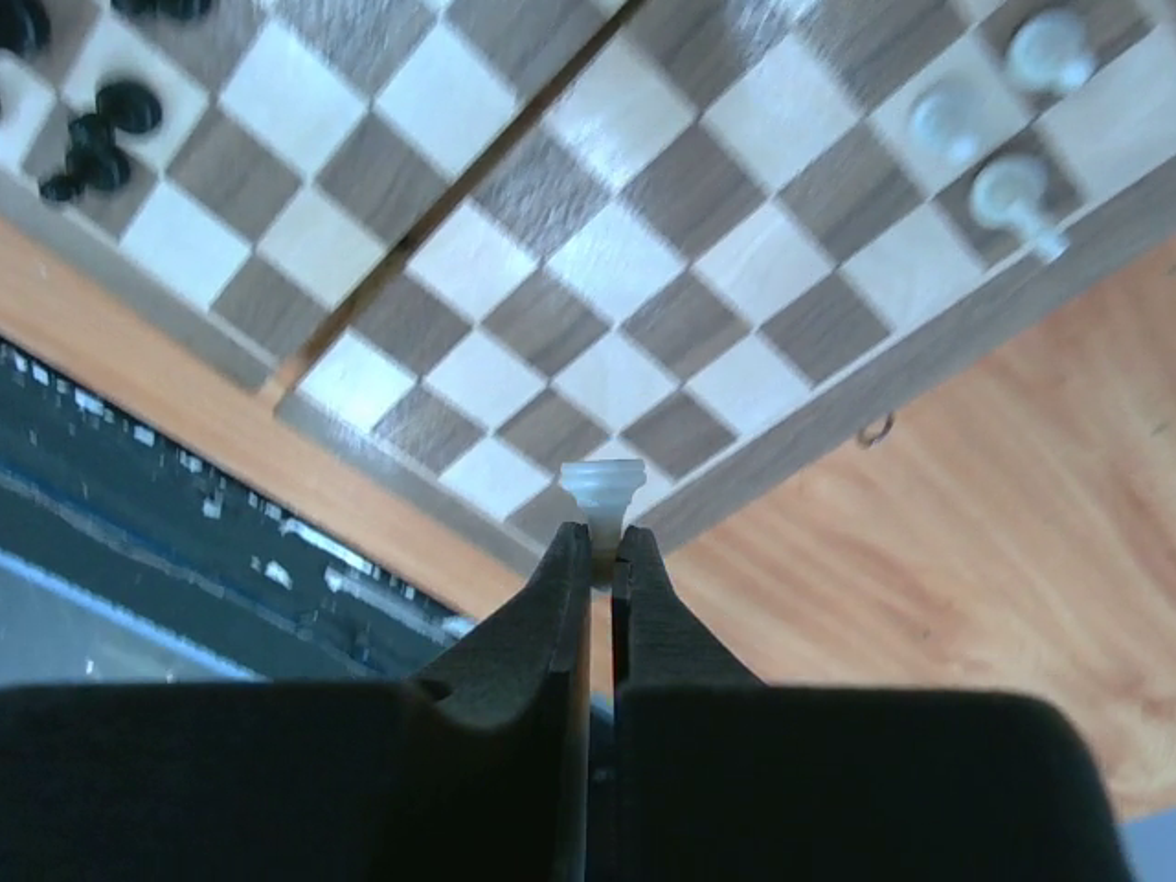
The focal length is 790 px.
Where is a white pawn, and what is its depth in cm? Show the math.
Location: (1053, 63)
Endpoints: (1007, 52), (1092, 52)
Apparent size = 1092 - 1007 = 85 px
Real size ≈ 2.0 cm
Depth = focal length · real size / apparent size = 790 · 2.0 / 85 = 18.6 cm
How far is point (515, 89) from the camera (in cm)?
20.2
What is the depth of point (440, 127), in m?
0.209
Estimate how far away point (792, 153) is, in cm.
20.8
